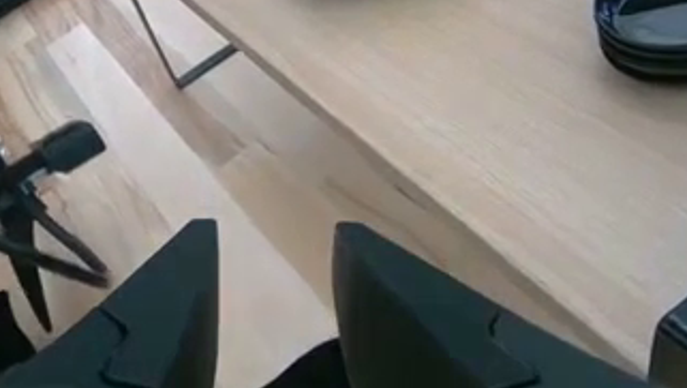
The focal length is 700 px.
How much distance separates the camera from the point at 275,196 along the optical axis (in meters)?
0.436

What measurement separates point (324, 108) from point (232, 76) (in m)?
0.271

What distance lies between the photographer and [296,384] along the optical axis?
0.331m

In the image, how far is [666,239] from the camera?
202 mm

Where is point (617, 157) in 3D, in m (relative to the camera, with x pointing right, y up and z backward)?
(0.079, 0.011, -0.221)

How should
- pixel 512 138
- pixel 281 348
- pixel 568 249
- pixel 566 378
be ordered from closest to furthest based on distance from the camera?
pixel 566 378 < pixel 568 249 < pixel 512 138 < pixel 281 348

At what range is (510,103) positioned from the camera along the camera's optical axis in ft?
0.799

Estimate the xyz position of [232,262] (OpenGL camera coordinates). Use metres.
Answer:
(-0.067, -0.041, -0.413)

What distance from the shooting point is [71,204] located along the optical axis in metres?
0.473

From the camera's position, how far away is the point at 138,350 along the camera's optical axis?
0.064m

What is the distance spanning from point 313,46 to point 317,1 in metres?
0.029

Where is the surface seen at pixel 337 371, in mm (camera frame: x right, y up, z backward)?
(-5, -82, -332)

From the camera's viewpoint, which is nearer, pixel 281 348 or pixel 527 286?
pixel 527 286

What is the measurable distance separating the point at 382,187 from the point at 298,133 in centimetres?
7.5

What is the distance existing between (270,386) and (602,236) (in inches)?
7.08

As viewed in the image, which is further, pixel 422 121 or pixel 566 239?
pixel 422 121

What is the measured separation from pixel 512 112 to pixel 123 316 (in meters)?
0.191

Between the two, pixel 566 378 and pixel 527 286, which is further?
pixel 527 286

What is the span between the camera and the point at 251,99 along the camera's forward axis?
0.496 meters

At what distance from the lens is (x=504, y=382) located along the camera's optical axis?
0.065 meters

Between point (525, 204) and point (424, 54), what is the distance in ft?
0.253

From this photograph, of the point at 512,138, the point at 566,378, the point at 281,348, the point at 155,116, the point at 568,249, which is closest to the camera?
the point at 566,378

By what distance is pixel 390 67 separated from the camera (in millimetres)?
267
